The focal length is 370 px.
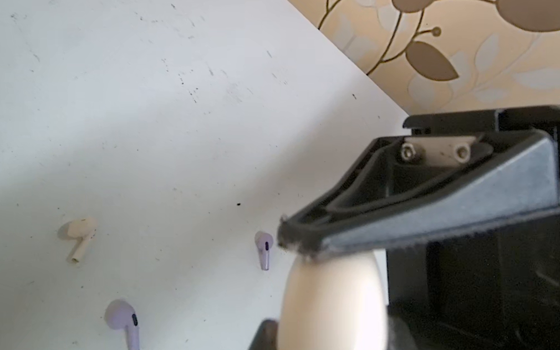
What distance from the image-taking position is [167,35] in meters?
0.46

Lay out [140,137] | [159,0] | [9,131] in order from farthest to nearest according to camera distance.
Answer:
[159,0], [140,137], [9,131]

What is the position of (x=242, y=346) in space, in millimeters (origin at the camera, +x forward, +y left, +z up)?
(321, 27, -126)

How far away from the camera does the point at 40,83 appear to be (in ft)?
1.17

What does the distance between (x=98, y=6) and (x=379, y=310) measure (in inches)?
18.39

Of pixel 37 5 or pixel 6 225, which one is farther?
pixel 37 5

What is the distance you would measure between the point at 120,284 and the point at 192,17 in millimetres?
337

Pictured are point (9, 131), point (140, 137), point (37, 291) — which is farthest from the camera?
point (140, 137)

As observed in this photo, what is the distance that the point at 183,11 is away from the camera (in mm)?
500

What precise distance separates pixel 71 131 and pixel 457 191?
1.110 ft

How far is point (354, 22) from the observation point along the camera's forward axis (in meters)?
0.69

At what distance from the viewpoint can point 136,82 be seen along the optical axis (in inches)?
15.96

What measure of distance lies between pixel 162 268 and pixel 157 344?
0.05 metres

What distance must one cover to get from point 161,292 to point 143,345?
3.6 cm

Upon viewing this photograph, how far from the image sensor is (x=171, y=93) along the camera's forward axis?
1.379 ft

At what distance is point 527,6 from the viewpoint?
53.2cm

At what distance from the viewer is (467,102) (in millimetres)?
656

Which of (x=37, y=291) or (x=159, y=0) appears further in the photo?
(x=159, y=0)

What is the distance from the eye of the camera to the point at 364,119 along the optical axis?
576 mm

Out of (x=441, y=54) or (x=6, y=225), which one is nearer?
(x=6, y=225)

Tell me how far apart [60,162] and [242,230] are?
160 millimetres

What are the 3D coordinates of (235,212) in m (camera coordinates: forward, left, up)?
(0.381, 0.040, -0.033)

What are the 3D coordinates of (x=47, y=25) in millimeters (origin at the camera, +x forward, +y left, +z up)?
(391, 227, 142)
